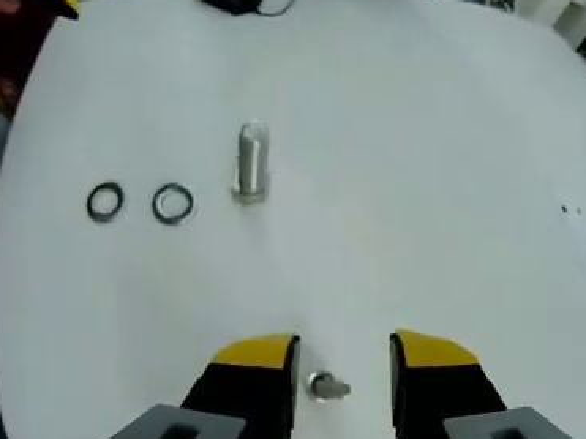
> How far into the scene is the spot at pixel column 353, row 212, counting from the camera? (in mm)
about 266 millimeters
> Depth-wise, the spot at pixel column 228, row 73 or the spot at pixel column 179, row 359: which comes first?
the spot at pixel column 179, row 359
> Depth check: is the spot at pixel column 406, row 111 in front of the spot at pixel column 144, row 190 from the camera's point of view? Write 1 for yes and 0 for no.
0
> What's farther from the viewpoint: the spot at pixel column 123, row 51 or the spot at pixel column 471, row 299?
the spot at pixel column 123, row 51
